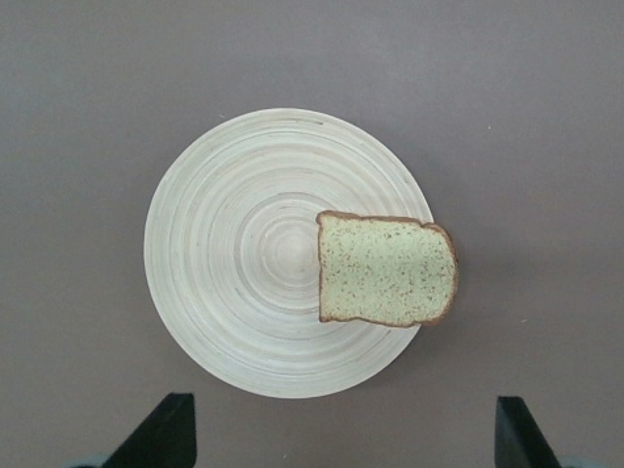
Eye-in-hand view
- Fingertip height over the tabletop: 38.6 cm
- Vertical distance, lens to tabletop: 54.0 cm
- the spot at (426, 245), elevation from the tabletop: 5.6 cm
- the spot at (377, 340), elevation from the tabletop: 2.8 cm
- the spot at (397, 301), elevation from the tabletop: 4.8 cm
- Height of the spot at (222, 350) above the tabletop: 2.3 cm
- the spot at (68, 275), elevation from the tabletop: 0.0 cm
